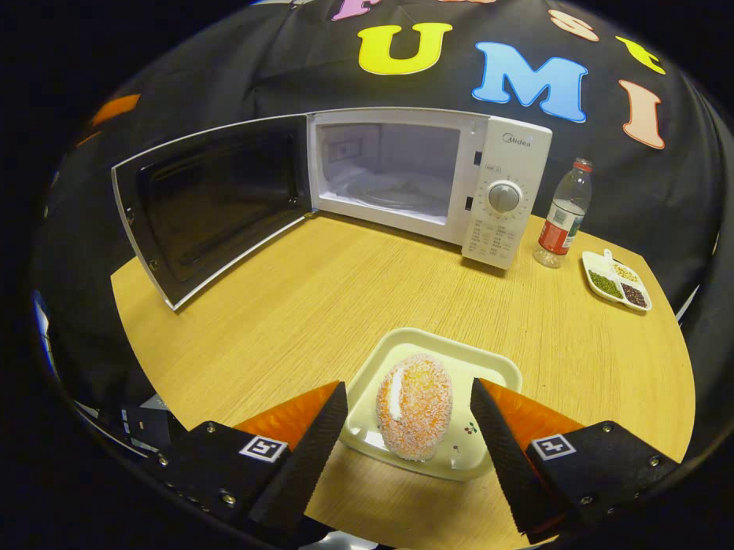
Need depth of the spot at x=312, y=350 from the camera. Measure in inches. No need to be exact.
Close to 10 in.

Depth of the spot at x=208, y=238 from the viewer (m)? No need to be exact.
It's about 0.31 m away.

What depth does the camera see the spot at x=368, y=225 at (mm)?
I'd estimate 451 mm.

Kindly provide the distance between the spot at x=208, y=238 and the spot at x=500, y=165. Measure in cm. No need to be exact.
Somewhere around 40 cm.

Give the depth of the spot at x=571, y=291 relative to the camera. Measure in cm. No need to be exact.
Its depth is about 30 cm.

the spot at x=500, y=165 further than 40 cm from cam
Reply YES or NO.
NO.

